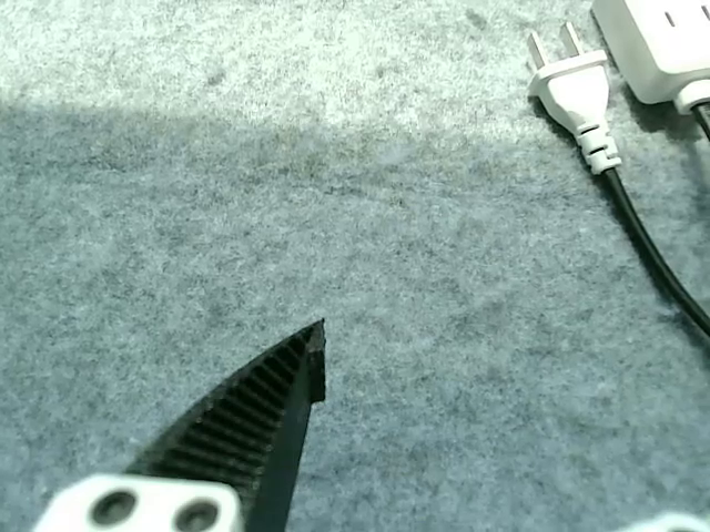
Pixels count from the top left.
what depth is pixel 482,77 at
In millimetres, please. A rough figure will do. Approximately 177 mm
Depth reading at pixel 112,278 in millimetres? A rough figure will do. Approximately 165 mm
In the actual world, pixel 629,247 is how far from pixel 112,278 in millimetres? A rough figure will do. Approximately 165 mm
